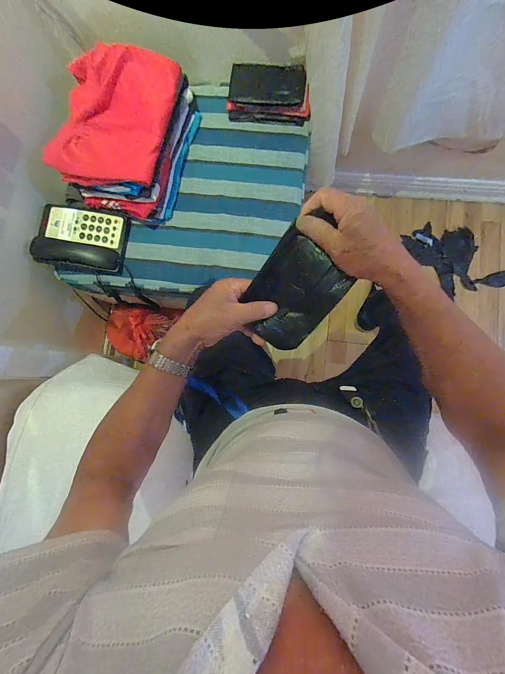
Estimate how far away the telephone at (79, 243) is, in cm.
71.0
